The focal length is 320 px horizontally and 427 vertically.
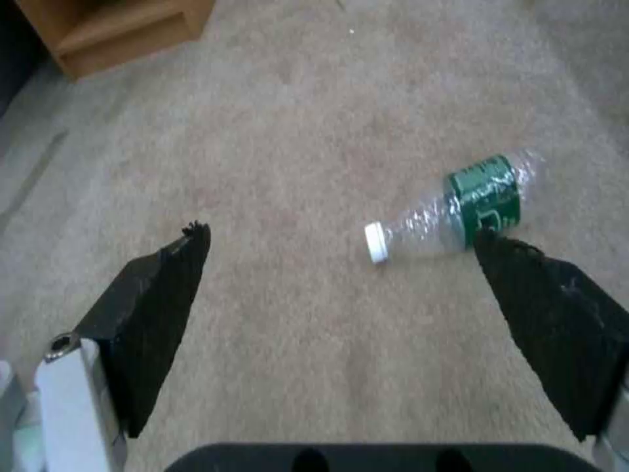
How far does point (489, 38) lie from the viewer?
49.4 cm

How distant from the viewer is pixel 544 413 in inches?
9.70

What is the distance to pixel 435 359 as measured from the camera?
28.6 cm

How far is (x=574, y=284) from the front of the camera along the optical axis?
8.2 cm

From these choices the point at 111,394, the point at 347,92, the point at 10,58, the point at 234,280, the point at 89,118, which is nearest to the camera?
the point at 111,394

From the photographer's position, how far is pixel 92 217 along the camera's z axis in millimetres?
532

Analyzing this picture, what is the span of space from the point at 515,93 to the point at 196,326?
1.534 ft

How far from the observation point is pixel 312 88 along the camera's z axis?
552 millimetres

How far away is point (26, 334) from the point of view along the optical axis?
17.13 inches

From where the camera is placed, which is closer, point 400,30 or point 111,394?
point 111,394

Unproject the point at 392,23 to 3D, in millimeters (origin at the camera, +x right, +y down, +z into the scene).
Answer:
(141, -301, 590)

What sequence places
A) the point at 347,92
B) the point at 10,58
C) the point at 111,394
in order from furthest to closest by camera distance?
the point at 10,58 → the point at 347,92 → the point at 111,394

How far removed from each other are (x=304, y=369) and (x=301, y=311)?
0.05 m

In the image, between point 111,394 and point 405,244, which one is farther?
point 405,244

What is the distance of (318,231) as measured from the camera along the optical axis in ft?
1.29

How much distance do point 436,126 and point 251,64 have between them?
1.319ft

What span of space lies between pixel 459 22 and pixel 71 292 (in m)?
0.69

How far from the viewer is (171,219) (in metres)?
0.48

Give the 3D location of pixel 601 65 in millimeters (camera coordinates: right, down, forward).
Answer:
(366, -167, 407)

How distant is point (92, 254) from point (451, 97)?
56.5 cm

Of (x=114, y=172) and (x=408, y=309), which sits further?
(x=114, y=172)

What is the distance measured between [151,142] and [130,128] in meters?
0.09

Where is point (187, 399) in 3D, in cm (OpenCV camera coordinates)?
(-13.4, 12.6, 32.8)
